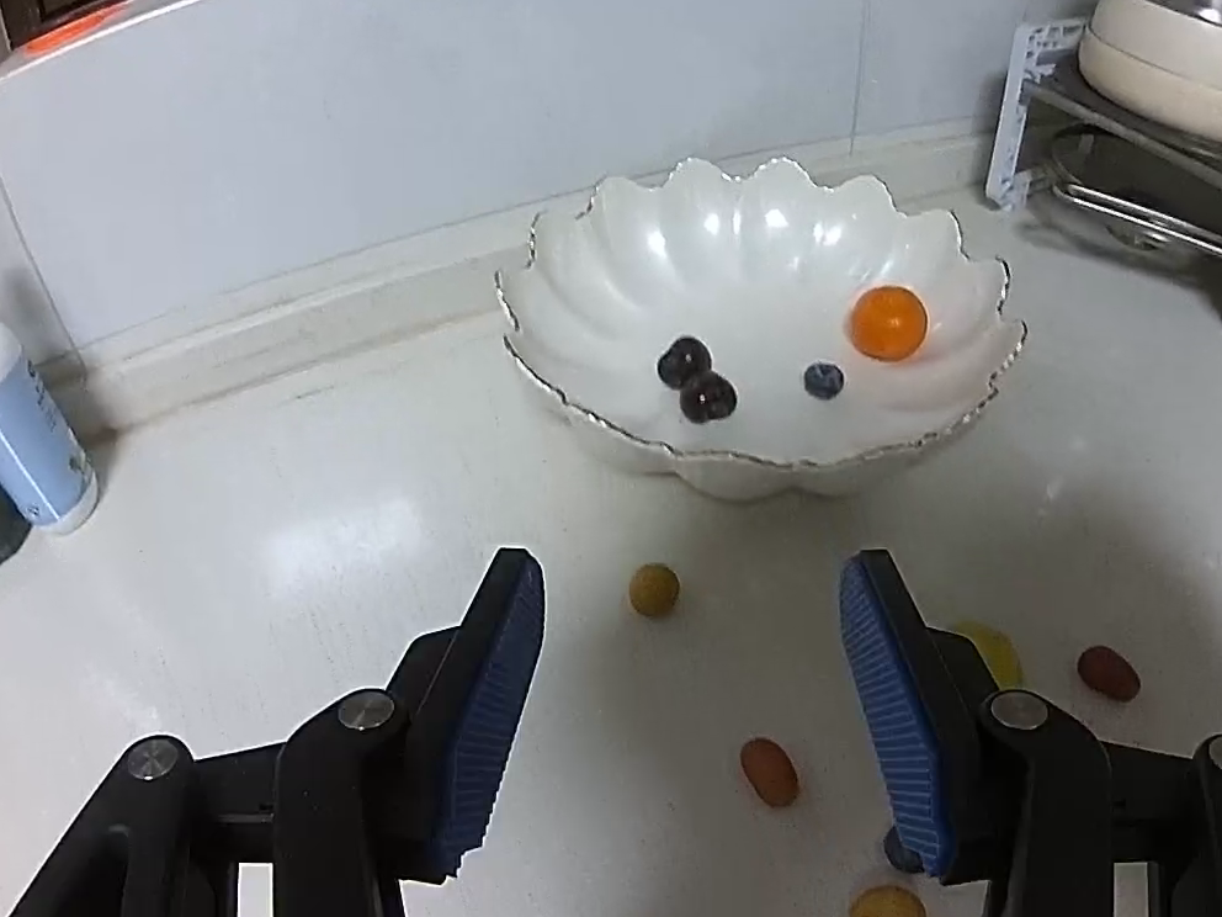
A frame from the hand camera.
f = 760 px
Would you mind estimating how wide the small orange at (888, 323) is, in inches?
1.8 inches

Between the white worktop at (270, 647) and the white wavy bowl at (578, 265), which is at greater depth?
the white wavy bowl

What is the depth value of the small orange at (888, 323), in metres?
0.420 metres

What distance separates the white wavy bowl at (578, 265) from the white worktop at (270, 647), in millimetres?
280 millimetres

